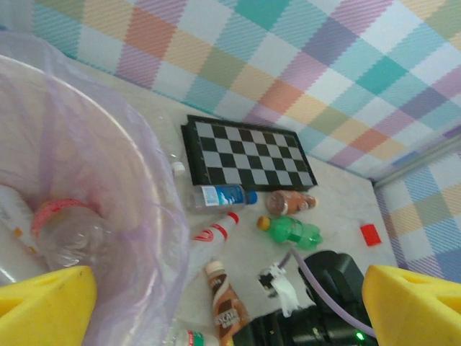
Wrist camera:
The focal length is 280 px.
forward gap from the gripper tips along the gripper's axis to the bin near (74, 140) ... 17.6 centimetres
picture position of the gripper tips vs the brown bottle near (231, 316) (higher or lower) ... higher
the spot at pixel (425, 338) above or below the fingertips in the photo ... below
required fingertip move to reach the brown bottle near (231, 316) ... right by 0.8 centimetres, down by 33.4 centimetres and forward by 23.9 centimetres
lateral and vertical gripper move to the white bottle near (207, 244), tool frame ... left by 3.4 centimetres and down by 25.8 centimetres
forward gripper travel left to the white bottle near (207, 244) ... 32.5 centimetres
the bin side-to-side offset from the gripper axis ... left by 13.9 centimetres
